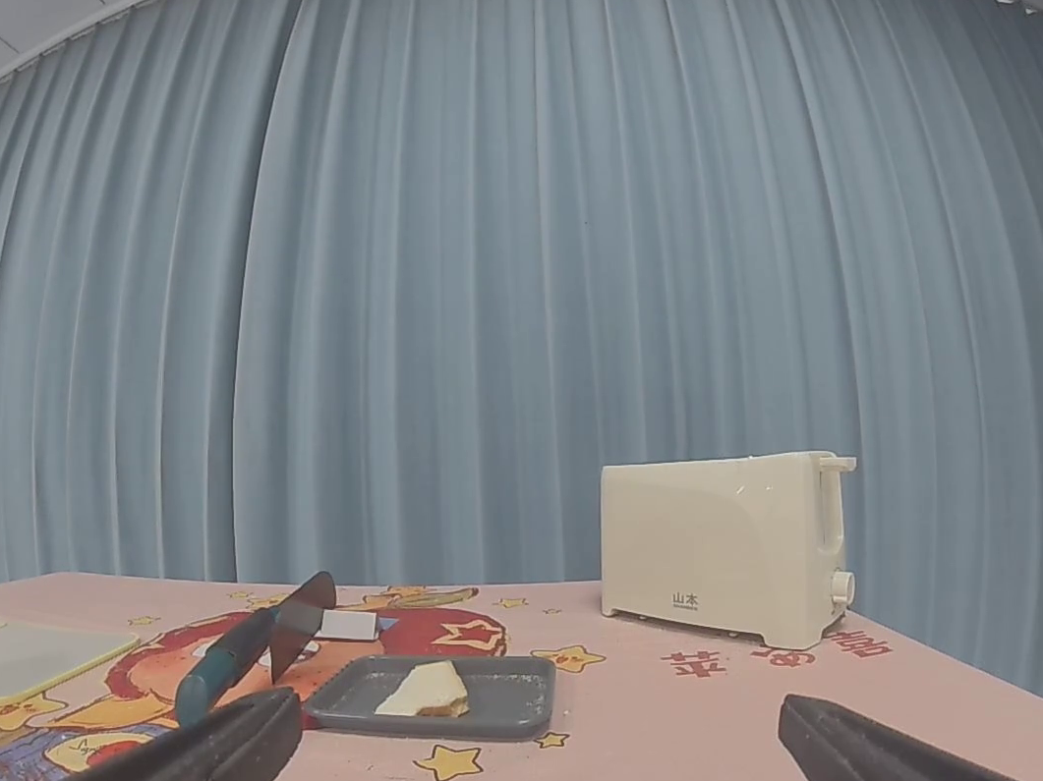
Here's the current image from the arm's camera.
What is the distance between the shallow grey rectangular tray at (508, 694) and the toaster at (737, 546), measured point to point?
about 21.9 cm

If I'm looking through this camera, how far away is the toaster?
about 41.3 cm

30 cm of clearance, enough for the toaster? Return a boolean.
true

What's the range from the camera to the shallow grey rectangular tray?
about 33.5 cm

